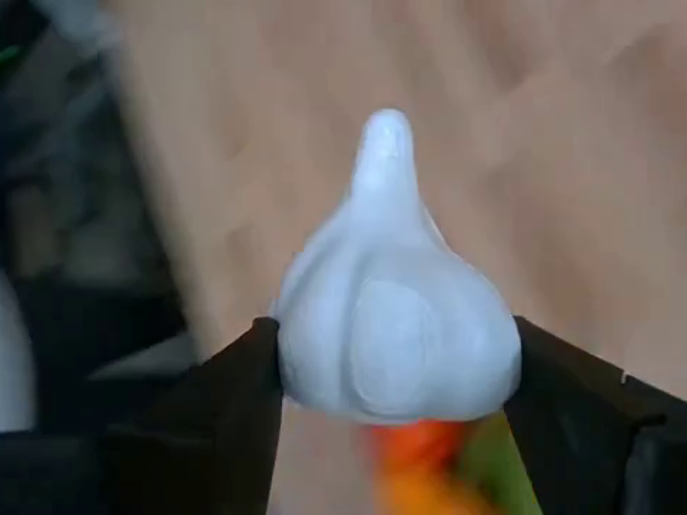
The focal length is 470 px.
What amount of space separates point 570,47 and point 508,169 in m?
0.097

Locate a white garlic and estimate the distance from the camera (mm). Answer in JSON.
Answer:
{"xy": [392, 306], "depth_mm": 89}

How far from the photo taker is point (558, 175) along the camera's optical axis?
33.6cm

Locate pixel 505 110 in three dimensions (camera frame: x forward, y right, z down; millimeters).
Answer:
(355, 126, -114)

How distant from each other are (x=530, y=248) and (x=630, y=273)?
0.224 feet

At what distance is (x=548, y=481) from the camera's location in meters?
0.080

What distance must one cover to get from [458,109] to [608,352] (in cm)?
21.5

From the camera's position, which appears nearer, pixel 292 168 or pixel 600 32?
pixel 600 32

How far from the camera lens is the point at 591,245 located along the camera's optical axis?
0.324m

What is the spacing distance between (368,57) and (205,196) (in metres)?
0.218

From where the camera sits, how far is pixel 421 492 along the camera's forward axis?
0.342m

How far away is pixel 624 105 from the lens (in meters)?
0.318

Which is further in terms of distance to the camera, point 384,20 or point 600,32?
point 384,20

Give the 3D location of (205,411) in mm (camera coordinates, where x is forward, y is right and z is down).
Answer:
(64, -19, 21)

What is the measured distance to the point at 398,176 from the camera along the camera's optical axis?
109 mm

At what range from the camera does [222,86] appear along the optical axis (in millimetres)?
489

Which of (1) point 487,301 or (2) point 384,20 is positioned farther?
(2) point 384,20

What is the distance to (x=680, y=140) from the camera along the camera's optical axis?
302 mm
